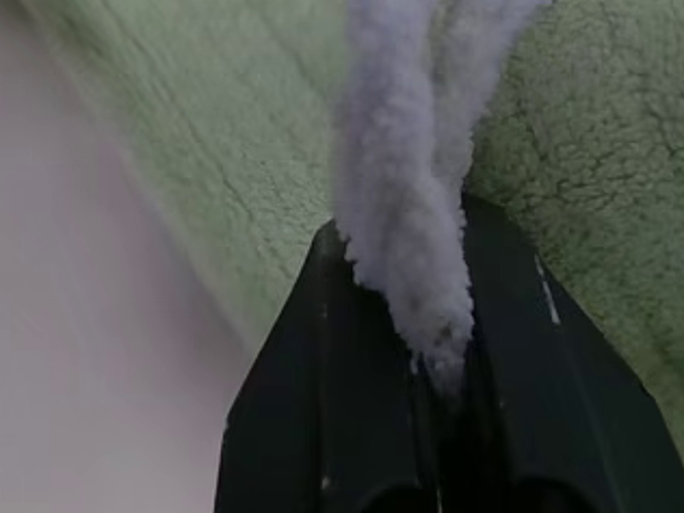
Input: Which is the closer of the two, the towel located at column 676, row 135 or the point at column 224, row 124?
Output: The towel located at column 676, row 135
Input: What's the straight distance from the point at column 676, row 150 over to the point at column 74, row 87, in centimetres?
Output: 9.5 centimetres
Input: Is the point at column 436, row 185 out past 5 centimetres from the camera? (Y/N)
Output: Y
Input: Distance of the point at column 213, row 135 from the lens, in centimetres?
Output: 13.2 centimetres
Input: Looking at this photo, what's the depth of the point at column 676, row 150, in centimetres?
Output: 8.4 centimetres
